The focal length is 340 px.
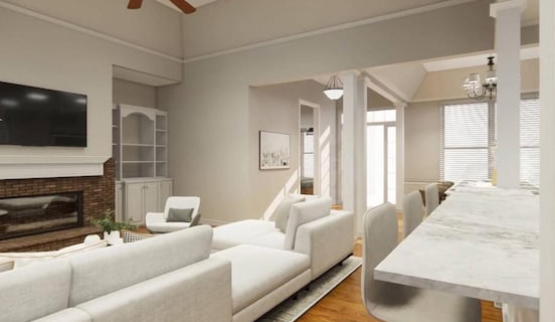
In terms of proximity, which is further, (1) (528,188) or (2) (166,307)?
(1) (528,188)

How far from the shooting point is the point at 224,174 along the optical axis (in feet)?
20.2

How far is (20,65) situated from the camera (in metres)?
4.46

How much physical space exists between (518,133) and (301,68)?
131 inches

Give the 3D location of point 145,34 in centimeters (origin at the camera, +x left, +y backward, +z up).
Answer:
(224, -590, 215)

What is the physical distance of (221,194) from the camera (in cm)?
620

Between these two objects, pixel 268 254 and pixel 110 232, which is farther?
pixel 110 232

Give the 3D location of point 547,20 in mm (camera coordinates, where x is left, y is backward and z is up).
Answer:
(-394, -483, 205)

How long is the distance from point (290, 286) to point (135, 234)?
1275 mm

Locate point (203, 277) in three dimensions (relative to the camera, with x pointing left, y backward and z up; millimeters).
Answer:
(406, -1897, -642)

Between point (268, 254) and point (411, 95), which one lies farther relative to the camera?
point (411, 95)

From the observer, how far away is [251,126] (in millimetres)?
5919

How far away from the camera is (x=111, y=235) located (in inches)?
136

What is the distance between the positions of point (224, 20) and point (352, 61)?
2454 mm

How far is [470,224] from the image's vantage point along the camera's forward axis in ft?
4.04

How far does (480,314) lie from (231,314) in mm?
1382

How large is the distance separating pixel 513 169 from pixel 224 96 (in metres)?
4.64

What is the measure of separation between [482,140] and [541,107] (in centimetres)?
744

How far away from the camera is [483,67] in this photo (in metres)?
6.49

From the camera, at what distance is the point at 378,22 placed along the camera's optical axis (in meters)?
4.63

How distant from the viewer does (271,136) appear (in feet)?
20.9

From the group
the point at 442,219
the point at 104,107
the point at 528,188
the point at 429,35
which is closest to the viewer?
the point at 442,219

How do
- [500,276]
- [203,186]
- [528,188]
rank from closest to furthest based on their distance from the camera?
1. [500,276]
2. [528,188]
3. [203,186]
